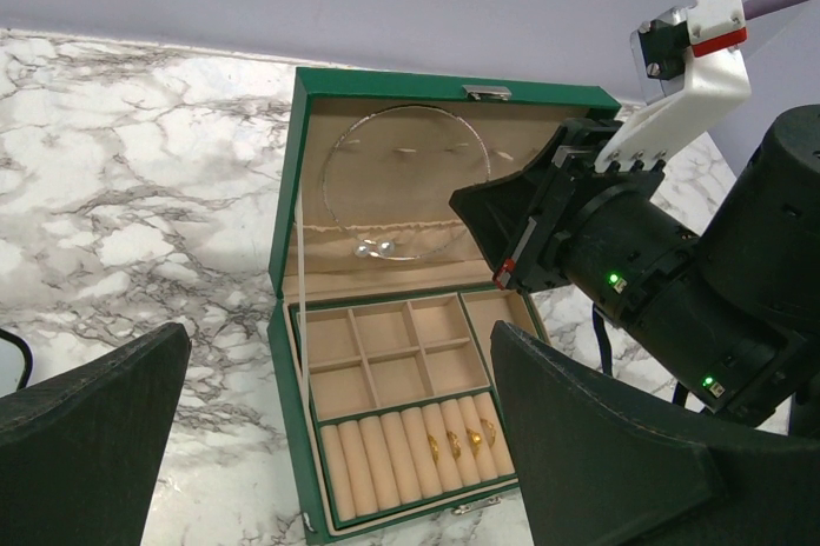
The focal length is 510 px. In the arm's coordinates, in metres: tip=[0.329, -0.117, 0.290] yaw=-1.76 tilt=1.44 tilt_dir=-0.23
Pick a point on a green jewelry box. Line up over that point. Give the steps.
Green jewelry box: at (384, 317)
Going straight down, the gripper lands at: (244, 488)
Gap right in the picture ≈ 0.095 m
Gap up in the picture ≈ 0.129 m
Picture right, in the arm's axes = (cos(yaw), sin(yaw)) = (cos(-1.76), sin(-1.76)) = (-0.188, -0.982)
Picture up, in the arm's axes = (-sin(yaw), cos(yaw)) = (0.982, -0.188)
Move = gap right * picture right + gap up * picture up = 0.095 * (-0.188, -0.982) + 0.129 * (0.982, -0.188) = (0.109, -0.118) m
New position = tip + move = (0.329, -0.117) + (0.109, -0.118) = (0.438, -0.235) m
Distance to move = sqrt(0.109^2 + (-0.118)^2) = 0.161 m
Already lined up (within 0.02 m)? 0.161 >= 0.02, so no
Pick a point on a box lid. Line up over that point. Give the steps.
Box lid: at (370, 186)
Going straight down, the gripper lands at: (244, 488)
Gap right in the picture ≈ 0.053 m
Gap up in the picture ≈ 0.177 m
Picture right, in the arm's axes = (cos(yaw), sin(yaw)) = (cos(-1.76), sin(-1.76)) = (-0.188, -0.982)
Picture up, in the arm's axes = (-sin(yaw), cos(yaw)) = (0.982, -0.188)
Move = gap right * picture right + gap up * picture up = 0.053 * (-0.188, -0.982) + 0.177 * (0.982, -0.188) = (0.164, -0.085) m
New position = tip + move = (0.329, -0.117) + (0.164, -0.085) = (0.493, -0.202) m
Distance to move = sqrt(0.164^2 + (-0.085)^2) = 0.185 m
Already lined up (within 0.02 m)? 0.185 >= 0.02, so no
